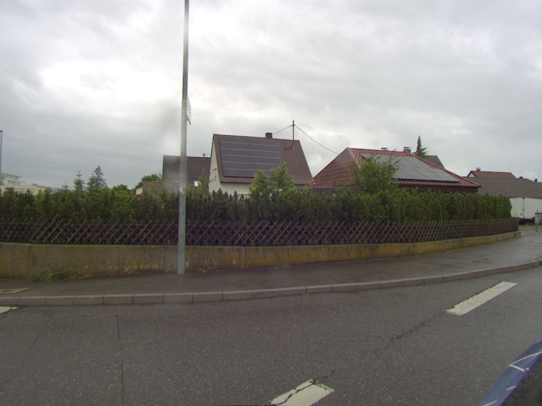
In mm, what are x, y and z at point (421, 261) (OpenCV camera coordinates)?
(3668, 1379, 8515)

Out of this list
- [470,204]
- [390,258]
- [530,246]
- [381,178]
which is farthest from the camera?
[381,178]

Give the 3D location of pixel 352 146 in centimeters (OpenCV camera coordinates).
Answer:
(535, -363, 2263)

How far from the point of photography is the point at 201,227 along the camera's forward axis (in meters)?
7.79

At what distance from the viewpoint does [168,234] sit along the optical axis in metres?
7.72

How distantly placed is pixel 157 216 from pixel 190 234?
93 cm

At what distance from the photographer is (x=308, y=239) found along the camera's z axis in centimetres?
857

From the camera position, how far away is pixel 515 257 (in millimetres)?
9246

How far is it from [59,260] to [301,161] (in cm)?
2838

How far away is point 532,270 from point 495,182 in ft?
112

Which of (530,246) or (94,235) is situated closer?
(94,235)

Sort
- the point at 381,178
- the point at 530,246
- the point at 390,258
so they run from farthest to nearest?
the point at 381,178 > the point at 530,246 > the point at 390,258

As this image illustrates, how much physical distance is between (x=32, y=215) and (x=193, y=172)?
4372 centimetres

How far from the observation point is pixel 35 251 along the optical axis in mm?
7446

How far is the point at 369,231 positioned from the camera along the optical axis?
9.49 metres

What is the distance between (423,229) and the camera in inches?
394

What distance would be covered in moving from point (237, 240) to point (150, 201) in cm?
248

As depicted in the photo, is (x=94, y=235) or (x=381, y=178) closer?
(x=94, y=235)

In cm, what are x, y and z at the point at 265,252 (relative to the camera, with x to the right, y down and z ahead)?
(-14, 112, 789)

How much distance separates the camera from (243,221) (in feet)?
25.8

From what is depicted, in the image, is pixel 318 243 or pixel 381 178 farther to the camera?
pixel 381 178

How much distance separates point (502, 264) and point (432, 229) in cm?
220

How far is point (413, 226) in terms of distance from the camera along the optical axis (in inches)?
379
